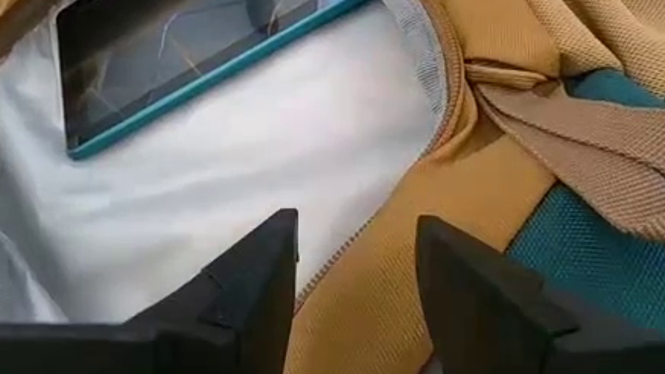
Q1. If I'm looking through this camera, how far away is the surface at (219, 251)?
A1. It's 191 millimetres away.

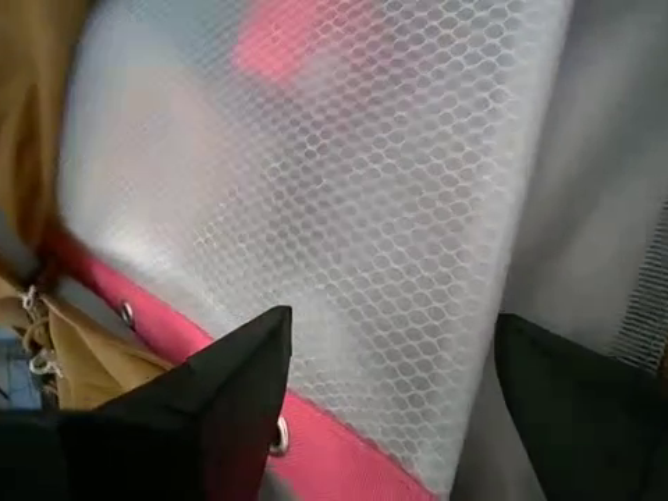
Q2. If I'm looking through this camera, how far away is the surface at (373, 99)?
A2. It's 118 millimetres away.

